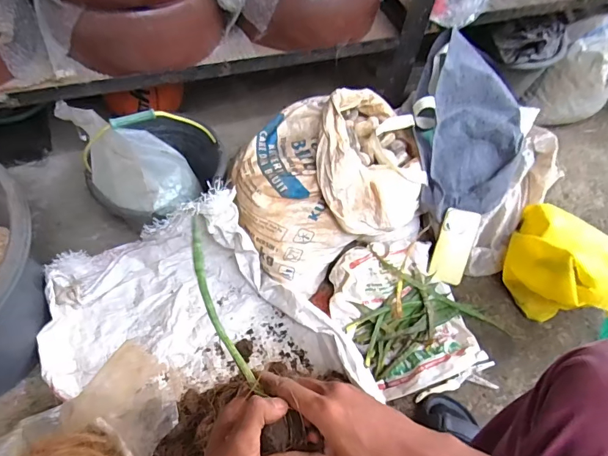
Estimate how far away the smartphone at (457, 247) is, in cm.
96.3
